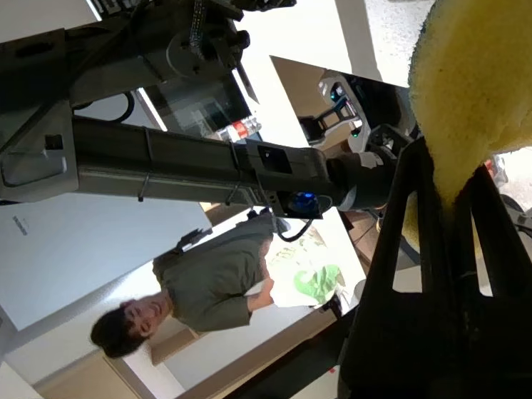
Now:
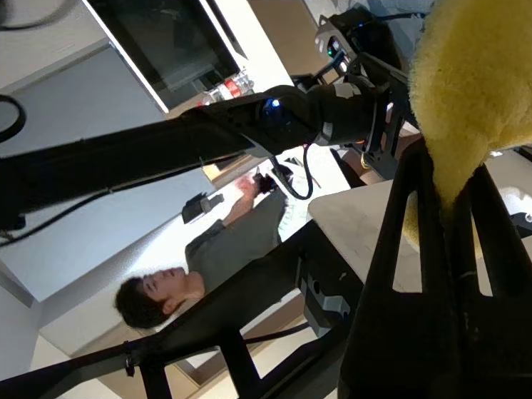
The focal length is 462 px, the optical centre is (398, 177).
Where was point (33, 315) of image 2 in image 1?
[0, 339]
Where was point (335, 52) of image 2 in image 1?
[338, 97]
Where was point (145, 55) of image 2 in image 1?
[162, 94]
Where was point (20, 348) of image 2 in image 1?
out of view
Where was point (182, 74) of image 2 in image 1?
[195, 114]
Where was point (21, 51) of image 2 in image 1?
hidden
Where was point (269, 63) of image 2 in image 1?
[281, 111]
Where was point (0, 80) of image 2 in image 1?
hidden
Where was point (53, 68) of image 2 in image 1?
hidden
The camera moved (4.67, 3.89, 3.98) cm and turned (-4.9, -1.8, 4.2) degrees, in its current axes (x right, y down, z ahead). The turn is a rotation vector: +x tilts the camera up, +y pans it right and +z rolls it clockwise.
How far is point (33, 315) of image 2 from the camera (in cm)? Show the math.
Match in image 1: (0, 339)
Lens distortion: too large to triangulate
Depth ≈ 280.7 cm
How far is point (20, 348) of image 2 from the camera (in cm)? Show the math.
Match in image 1: out of view, so can't triangulate
Depth ≈ 256.1 cm
